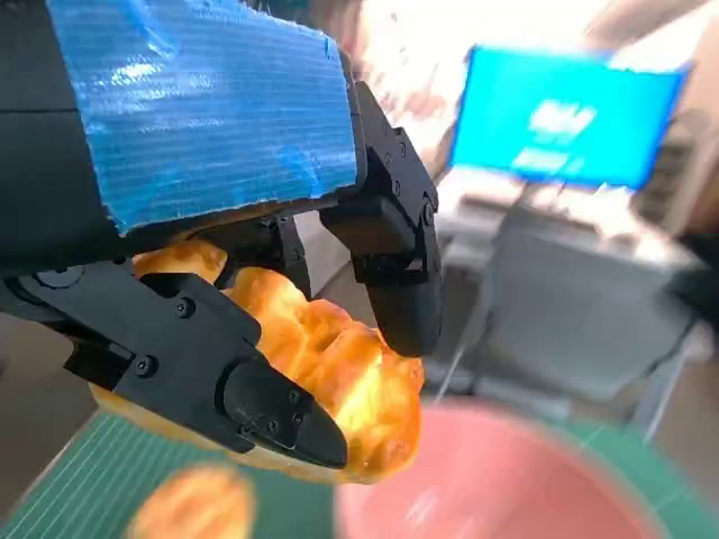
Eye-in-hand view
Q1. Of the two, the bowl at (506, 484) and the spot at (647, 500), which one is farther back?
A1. The spot at (647, 500).

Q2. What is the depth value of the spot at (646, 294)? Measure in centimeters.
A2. 98 cm.

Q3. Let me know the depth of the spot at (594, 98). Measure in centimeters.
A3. 108 cm.

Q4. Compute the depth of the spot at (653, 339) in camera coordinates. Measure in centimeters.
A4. 101 cm.

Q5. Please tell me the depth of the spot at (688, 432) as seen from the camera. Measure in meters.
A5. 1.69 m.

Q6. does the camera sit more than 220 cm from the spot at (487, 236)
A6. Nope.

